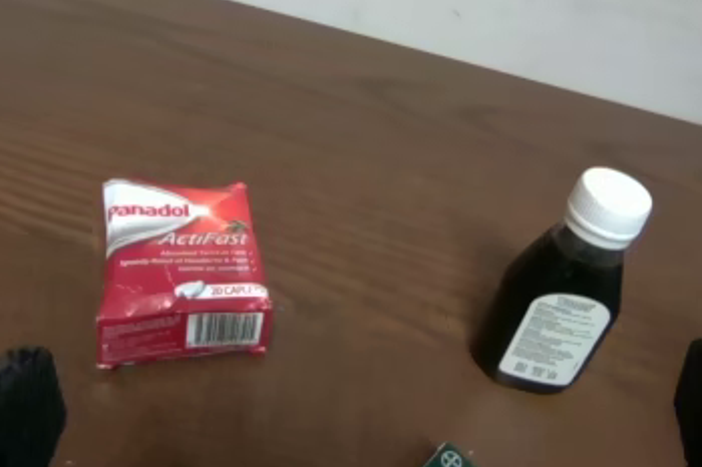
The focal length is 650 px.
If we moved the bottle instead of the camera, which way sideways would it need to go to be horizontally centred in the photo? Left.
Assuming the red box at (185, 307) stays put, should the white cap at (610, 203) be carried down or up in the picture to reach it? Down.
The red box at (185, 307) stays where it is. Does the bottle need to be moved left or right to reach it? Left.
What direction should the gripper shift laterally to get farther from the white cap at (610, 203)? Left.
Is advancing the gripper 200 millimeters too little to take its fingertips up to the red box at (185, 307)? (yes/no) No.
fingertips short of the white cap at (610, 203) after moving the gripper 70 millimeters forward? (yes/no) Yes.
